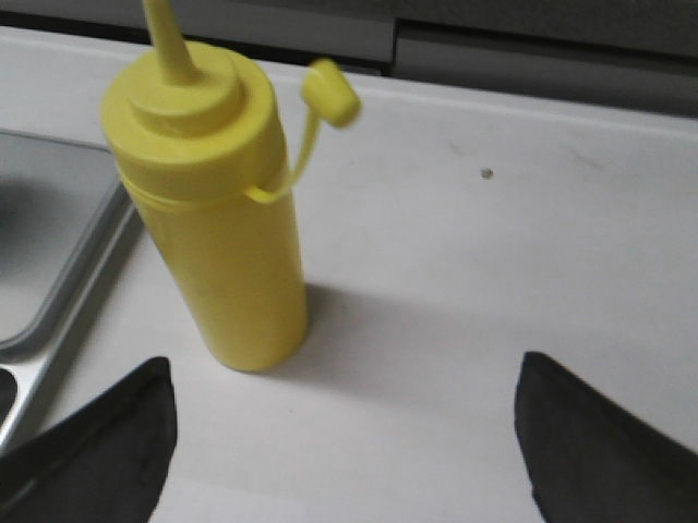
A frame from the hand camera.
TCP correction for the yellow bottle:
left 52 millimeters, then up 45 millimeters
